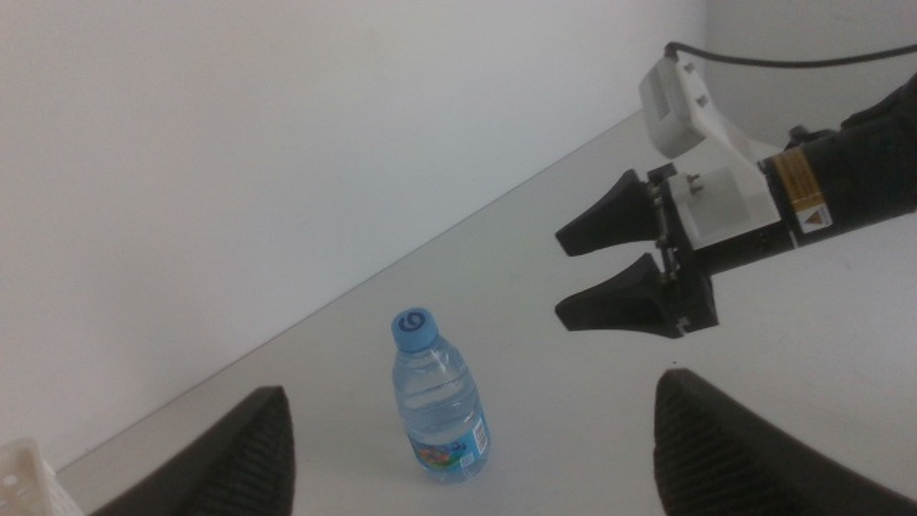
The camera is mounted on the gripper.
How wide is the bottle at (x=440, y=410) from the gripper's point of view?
Edge to edge, the bottle at (x=440, y=410) spans 6.0 centimetres.
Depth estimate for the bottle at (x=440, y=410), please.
The camera is separated from the bottle at (x=440, y=410) by 47.9 centimetres.
